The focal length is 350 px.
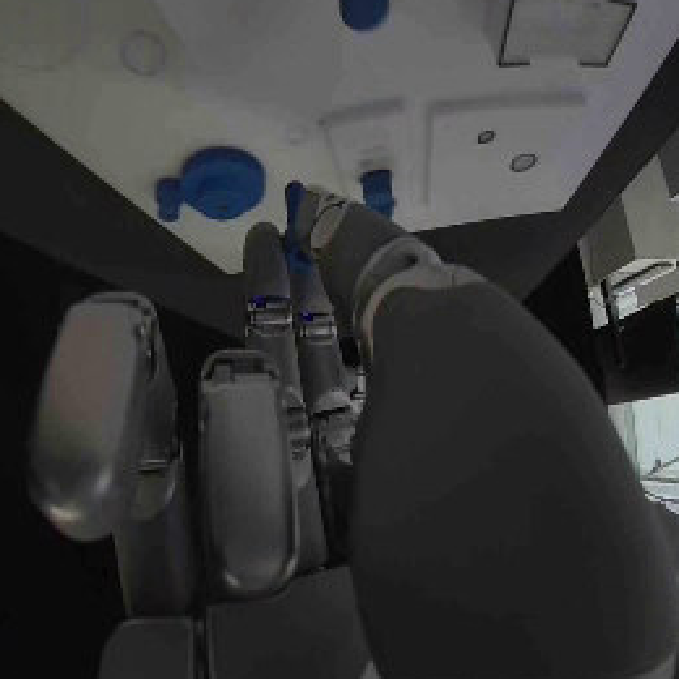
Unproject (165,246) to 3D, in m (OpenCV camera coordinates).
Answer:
(-0.162, -0.069, 0.306)

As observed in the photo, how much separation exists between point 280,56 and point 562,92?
0.177 metres

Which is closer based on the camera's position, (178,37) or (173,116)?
(178,37)

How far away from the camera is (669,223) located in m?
1.081

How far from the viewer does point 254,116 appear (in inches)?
7.46

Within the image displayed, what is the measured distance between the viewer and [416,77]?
6.92 inches

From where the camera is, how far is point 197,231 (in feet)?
0.960

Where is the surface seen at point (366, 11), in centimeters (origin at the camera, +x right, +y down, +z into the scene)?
(0.6, -8.3, 9.3)

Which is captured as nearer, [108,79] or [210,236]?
[108,79]

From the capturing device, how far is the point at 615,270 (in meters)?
1.214

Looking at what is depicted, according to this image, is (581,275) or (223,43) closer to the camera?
(223,43)

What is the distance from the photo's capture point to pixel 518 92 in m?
0.184

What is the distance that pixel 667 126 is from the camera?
0.644ft

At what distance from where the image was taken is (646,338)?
3.968ft

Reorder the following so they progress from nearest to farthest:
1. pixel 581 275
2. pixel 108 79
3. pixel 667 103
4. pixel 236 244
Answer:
pixel 108 79, pixel 667 103, pixel 236 244, pixel 581 275

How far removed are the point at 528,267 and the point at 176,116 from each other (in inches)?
19.85

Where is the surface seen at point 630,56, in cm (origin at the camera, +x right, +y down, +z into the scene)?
(17.3, -14.5, 14.2)

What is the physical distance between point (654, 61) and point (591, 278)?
1.557 metres

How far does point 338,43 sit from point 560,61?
0.114m

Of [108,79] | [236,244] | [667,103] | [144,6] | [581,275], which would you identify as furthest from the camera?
[581,275]

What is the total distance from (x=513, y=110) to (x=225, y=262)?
286 millimetres

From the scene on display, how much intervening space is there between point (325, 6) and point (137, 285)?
32.8 centimetres

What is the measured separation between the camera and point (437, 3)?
0.135 m
